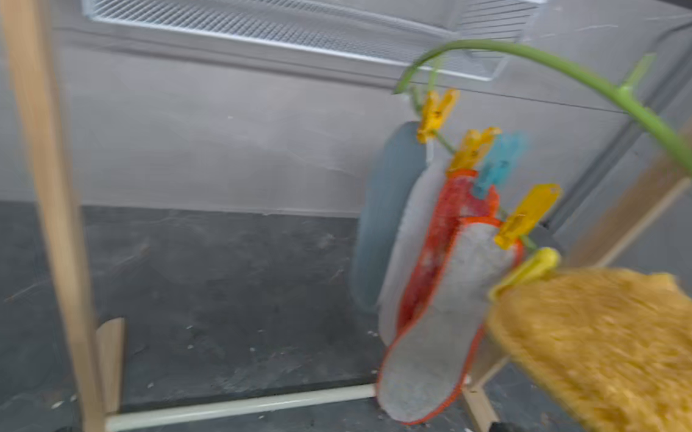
Depth-wise, the spot at pixel [654, 79] exceeds the orange-rimmed grey felt insole located at [436, 331] by 36.7cm.
The spot at pixel [451, 2] sits 56.0cm from the camera.
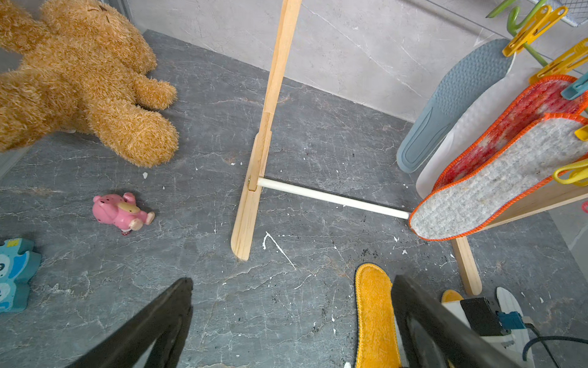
Depth-wise, the red-white mottled insole located at [522, 115] exceeds the spot at pixel [70, 340] by 3.9cm.
The spot at pixel [325, 19] sits 43.6cm from the camera.
